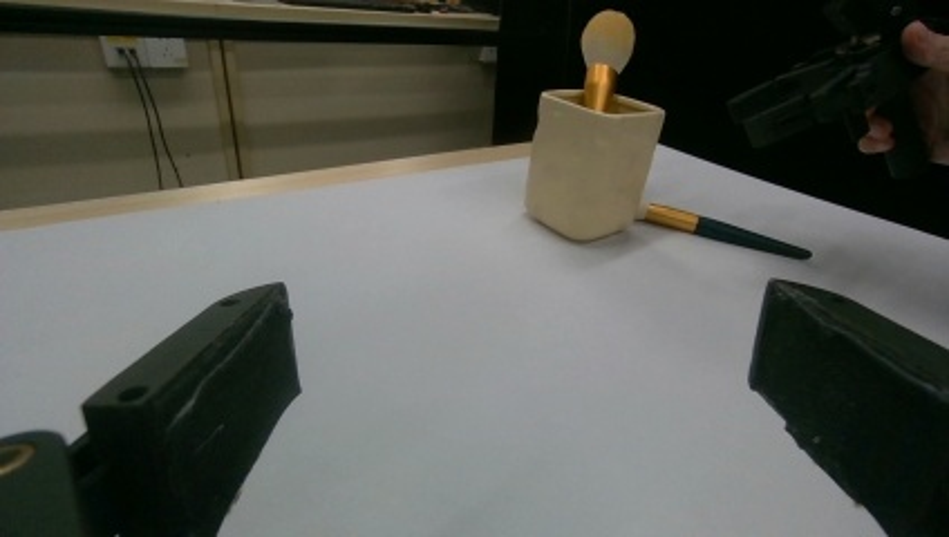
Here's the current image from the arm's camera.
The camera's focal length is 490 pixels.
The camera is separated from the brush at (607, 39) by 0.383 meters.
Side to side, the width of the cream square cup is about 0.094 meters.
